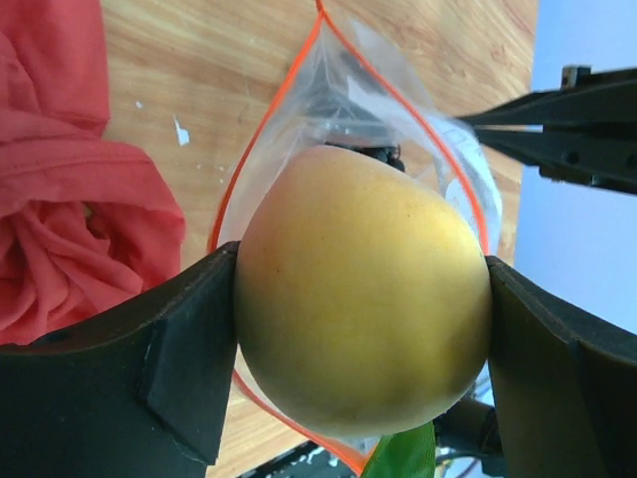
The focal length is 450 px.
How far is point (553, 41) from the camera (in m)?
0.806
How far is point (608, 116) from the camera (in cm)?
23.9
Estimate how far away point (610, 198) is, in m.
0.744
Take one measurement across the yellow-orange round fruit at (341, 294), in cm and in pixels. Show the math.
True size ≈ 7.3 cm
Opposite edges: (246, 230), (473, 383)
Size in the image = √((473 − 246)² + (383 − 230)²) = 274 px
